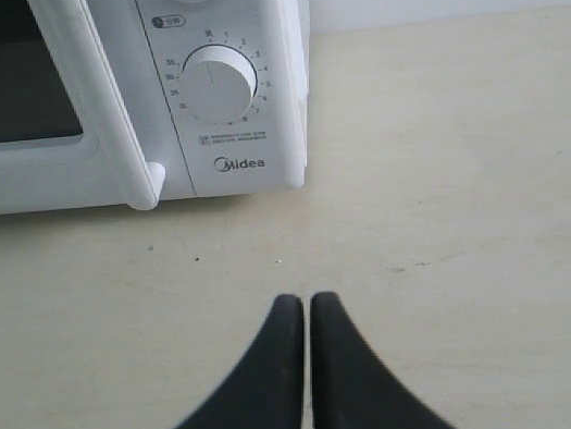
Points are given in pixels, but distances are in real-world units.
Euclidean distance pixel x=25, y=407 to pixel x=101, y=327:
0.058 meters.
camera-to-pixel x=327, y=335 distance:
0.096 meters.
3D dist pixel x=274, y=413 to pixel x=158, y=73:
0.293 meters.
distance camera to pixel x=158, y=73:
0.333 meters.
